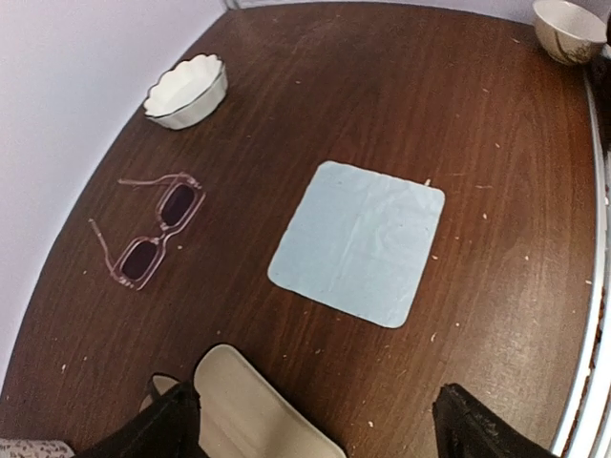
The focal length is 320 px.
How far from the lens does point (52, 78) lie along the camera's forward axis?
36.0cm

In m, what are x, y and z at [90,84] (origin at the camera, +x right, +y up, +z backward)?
(-0.392, 0.270, -0.425)

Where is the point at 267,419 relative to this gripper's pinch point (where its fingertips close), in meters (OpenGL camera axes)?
(-0.039, -0.098, -0.144)

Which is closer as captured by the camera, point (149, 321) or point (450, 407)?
point (450, 407)

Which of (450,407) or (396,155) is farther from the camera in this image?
(396,155)

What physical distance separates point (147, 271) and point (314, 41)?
0.41m

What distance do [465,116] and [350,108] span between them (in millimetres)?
135

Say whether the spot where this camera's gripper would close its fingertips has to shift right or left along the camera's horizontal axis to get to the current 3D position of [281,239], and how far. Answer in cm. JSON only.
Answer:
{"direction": "left", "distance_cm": 3.3}

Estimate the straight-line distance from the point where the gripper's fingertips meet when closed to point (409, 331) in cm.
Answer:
17.4

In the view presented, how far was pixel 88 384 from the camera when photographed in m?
0.30

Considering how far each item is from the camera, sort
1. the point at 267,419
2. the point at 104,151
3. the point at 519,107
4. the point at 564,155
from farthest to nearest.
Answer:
the point at 104,151
the point at 519,107
the point at 564,155
the point at 267,419

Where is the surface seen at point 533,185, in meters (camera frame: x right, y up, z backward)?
(0.217, 0.052, -0.265)

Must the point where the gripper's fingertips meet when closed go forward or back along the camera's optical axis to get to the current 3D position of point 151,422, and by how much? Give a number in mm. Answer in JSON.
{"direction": "back", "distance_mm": 28}

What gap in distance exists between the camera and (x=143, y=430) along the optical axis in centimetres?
6.1

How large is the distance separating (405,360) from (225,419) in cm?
16.0

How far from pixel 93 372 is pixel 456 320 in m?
0.41

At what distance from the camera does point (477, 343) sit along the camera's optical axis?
0.23 metres

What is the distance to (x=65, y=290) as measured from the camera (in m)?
0.38

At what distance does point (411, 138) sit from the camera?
0.32m

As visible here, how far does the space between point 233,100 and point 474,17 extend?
0.41 m

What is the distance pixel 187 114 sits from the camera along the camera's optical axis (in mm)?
399

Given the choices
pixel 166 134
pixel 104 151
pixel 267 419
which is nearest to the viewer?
pixel 267 419

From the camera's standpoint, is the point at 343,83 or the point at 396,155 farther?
the point at 343,83

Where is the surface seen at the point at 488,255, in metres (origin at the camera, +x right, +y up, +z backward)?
(0.153, -0.015, -0.254)

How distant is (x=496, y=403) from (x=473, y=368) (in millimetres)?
37

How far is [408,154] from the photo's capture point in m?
0.32

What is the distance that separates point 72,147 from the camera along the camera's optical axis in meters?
0.44
